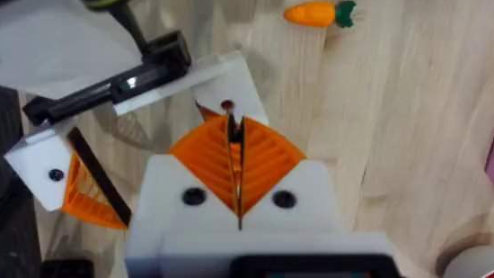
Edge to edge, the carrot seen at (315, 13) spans 2.7 centimeters.
